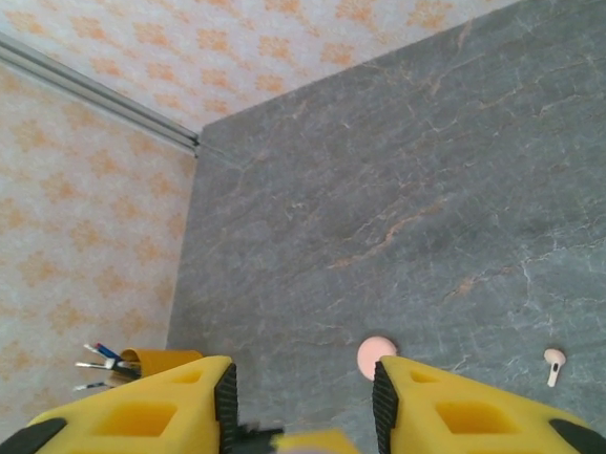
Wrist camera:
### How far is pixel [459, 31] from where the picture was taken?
around 52.6 centimeters

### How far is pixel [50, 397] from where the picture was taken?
around 67.0 centimeters

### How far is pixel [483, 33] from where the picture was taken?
around 50.4 centimeters

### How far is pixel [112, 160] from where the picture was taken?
around 79.0 centimeters

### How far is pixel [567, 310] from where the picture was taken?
around 37.7 centimeters

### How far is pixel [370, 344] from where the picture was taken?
around 47.5 centimeters

